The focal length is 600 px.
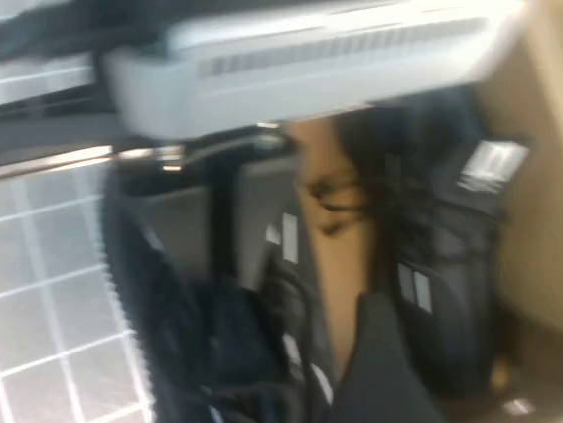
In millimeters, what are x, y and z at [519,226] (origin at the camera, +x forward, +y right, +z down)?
(432, 171, 11)

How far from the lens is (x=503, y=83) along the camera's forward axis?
42.2 cm

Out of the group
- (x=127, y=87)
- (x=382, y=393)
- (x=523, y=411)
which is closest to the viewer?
(x=382, y=393)

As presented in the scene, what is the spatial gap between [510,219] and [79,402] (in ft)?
1.05

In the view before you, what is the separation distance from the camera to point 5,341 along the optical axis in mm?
375

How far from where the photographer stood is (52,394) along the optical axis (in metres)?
0.38

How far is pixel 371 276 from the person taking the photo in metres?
0.46

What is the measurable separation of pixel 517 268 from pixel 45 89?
14.32 inches

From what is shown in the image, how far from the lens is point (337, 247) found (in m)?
0.46

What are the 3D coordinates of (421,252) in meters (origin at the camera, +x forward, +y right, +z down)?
(0.407, 0.095, 0.028)

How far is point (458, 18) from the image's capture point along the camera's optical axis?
4.54 inches

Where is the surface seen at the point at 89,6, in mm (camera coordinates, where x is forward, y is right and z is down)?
(161, -51, -55)

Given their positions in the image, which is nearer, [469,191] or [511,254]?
[469,191]

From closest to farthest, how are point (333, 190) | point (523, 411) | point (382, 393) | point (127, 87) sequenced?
point (382, 393) < point (127, 87) < point (523, 411) < point (333, 190)

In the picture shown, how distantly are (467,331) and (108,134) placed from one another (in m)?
0.32

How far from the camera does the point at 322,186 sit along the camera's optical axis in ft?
1.51

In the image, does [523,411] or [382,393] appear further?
[523,411]

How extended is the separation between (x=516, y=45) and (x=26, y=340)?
374 mm

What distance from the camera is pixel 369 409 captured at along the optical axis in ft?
0.24

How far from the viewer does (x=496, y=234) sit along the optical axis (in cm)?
41.6

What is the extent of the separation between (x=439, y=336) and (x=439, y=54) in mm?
320

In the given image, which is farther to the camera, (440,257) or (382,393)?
(440,257)

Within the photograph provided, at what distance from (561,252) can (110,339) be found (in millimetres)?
307
